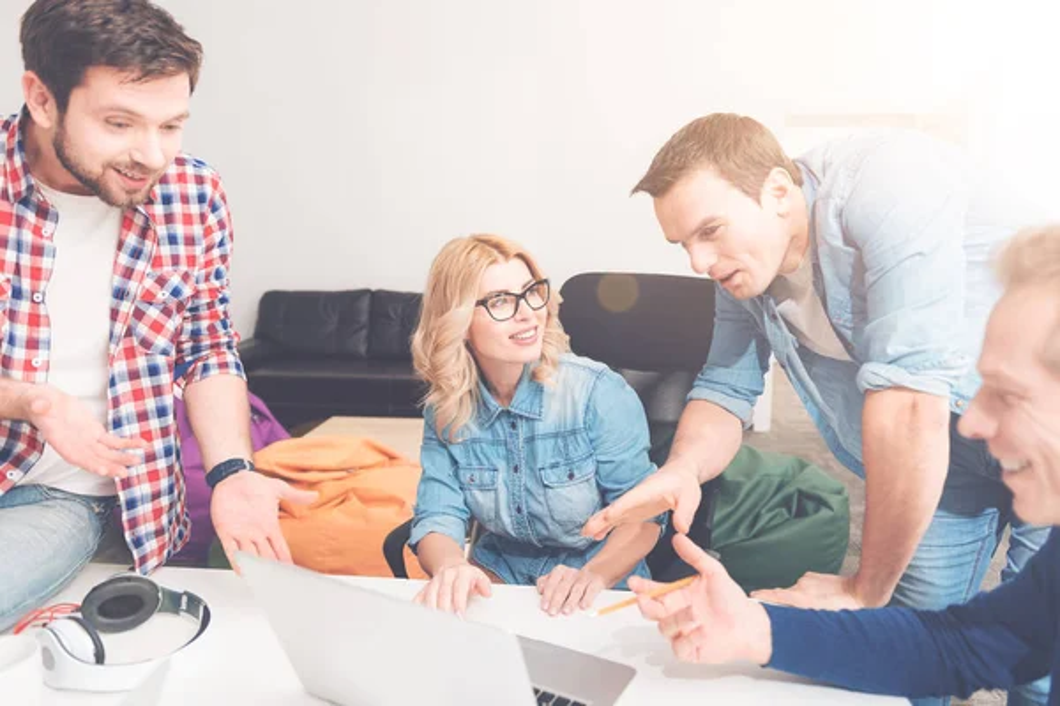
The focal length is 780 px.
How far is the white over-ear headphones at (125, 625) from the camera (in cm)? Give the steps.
Opposite edges: (49, 687), (177, 589)
Actual span ~ 17.1 cm
Span in pixels = sqrt((177 - 49)**2 + (687 - 589)**2) = 161 px
Depth = focal length * actual span / span in pixels = 780 * 17.1 / 161 = 82.8 cm
